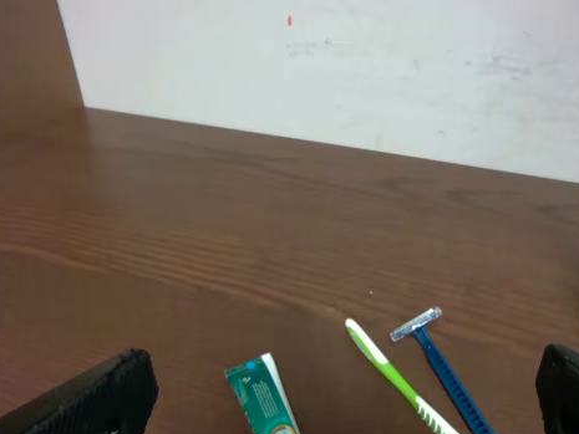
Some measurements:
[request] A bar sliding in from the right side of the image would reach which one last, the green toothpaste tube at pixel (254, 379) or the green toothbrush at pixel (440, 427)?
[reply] The green toothpaste tube
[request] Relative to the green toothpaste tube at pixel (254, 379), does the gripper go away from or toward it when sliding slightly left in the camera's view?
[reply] Toward
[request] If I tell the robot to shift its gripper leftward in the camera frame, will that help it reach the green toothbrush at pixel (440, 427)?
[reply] No
